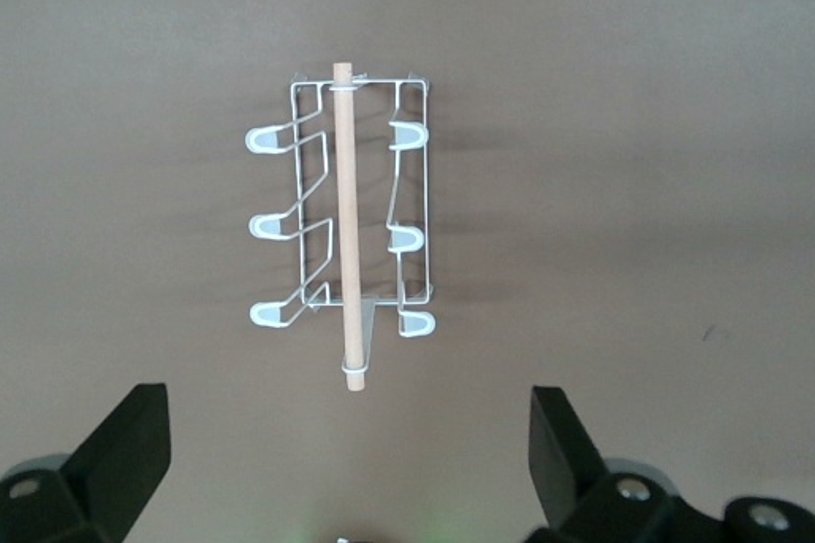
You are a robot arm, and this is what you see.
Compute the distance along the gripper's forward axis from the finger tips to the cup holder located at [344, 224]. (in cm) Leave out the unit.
29.0
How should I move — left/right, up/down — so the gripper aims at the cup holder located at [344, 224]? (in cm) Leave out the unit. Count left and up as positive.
(2.2, 1.3)
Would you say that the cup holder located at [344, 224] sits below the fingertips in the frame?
no
